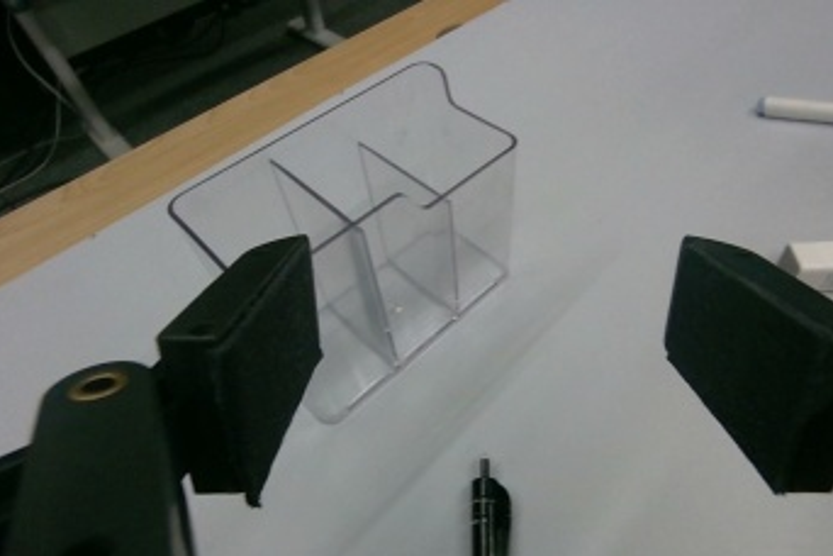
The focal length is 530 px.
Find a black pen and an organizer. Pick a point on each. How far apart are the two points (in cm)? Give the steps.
Black pen: at (493, 508), depth: about 20.8 cm
Organizer: at (386, 179), depth: about 25.2 cm
Offset across the image: about 14.7 cm
Depth offset = 25.2 - 20.8 = 4.4 cm
Total distance = sqrt(offset across the image^2 + depth offset^2) = sqrt(14.7^2 + 4.4^2) = 15.3 cm
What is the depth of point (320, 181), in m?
0.24
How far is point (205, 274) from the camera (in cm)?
30.8
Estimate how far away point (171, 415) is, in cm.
7.2
